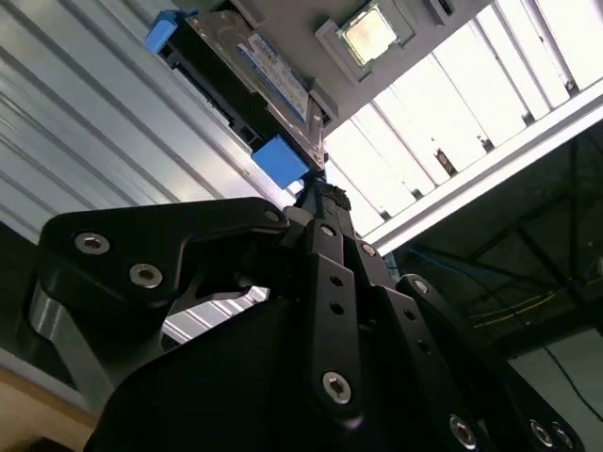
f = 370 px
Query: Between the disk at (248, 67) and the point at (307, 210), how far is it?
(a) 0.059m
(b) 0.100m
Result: b
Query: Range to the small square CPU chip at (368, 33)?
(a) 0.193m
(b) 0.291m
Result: b
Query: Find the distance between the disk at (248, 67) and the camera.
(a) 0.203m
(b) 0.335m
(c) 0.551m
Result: a
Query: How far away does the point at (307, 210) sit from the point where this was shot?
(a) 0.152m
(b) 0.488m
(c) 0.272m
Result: a
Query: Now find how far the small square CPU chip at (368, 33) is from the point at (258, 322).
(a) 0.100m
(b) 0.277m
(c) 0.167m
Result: b
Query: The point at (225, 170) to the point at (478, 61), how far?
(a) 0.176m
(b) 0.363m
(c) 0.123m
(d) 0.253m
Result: d
